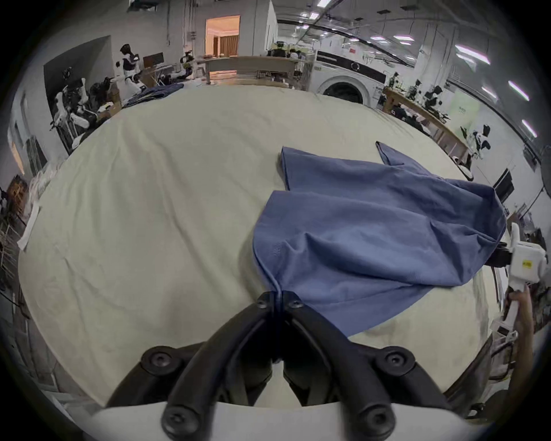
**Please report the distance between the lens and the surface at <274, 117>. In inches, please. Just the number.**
13.6

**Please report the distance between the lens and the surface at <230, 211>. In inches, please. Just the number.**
7.1

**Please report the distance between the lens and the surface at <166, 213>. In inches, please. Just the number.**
6.5

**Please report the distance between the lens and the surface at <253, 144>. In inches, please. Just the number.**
10.3

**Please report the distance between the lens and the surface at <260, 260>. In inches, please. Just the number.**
6.0

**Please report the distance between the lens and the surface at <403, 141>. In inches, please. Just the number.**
16.9

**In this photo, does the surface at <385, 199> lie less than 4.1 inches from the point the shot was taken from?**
Nope

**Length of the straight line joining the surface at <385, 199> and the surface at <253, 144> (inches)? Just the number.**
9.4

